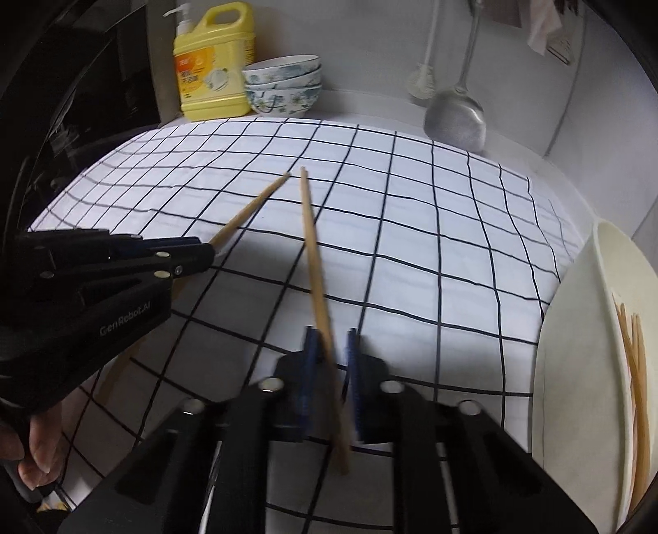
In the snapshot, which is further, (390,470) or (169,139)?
(169,139)

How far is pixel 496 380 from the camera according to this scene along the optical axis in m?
0.12

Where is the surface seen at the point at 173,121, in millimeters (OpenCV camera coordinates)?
(-317, -323, 362)

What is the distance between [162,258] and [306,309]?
0.08m

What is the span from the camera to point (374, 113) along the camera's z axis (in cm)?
35.4

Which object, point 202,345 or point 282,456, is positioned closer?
point 282,456

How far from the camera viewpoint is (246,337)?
0.410ft

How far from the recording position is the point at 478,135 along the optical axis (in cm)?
26.5

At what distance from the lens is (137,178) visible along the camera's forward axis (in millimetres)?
221

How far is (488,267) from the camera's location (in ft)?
0.55

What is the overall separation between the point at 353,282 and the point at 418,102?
36.6 centimetres

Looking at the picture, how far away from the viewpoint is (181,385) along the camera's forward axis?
0.346 feet

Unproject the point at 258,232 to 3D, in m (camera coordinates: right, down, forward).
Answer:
(-0.051, -0.034, 0.171)

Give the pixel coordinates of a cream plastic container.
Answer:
[584,329]

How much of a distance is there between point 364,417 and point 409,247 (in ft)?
0.43

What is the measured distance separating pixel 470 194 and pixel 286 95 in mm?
262

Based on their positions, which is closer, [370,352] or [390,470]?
[390,470]

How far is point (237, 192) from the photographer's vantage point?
7.86 inches
